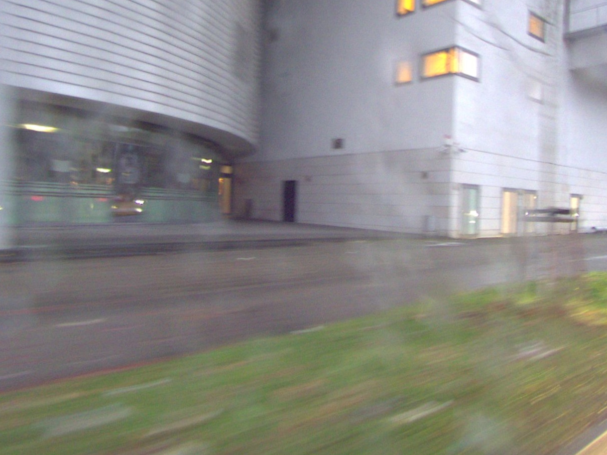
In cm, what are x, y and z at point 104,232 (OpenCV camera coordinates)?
(-532, 13, 1323)

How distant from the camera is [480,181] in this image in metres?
20.8

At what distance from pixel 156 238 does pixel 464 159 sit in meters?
12.9

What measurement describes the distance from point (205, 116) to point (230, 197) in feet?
51.6

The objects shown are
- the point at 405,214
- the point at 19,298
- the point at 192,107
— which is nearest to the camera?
the point at 19,298

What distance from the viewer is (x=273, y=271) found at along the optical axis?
30.2ft

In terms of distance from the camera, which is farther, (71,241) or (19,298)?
(71,241)

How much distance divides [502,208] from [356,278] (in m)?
15.6

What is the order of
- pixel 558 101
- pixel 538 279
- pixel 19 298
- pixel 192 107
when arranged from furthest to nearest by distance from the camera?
pixel 558 101 → pixel 192 107 → pixel 538 279 → pixel 19 298

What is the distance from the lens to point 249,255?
36.8ft

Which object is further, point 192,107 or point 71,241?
point 192,107

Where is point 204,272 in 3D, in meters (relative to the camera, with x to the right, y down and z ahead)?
(-1.74, 0.76, 8.78)

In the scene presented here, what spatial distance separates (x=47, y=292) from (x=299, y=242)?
8355 mm

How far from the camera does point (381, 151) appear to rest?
22.4 meters

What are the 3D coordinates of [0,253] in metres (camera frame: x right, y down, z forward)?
(-5.80, 0.47, 9.50)

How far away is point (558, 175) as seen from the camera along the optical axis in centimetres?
2560

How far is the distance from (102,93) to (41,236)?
3.86 m

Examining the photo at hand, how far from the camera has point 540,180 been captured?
24.4 meters

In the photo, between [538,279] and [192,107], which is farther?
[192,107]

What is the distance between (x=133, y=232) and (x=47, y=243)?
126 inches

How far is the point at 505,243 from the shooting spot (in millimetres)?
17617

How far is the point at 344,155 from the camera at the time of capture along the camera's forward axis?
2425 centimetres

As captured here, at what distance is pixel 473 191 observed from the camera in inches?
809
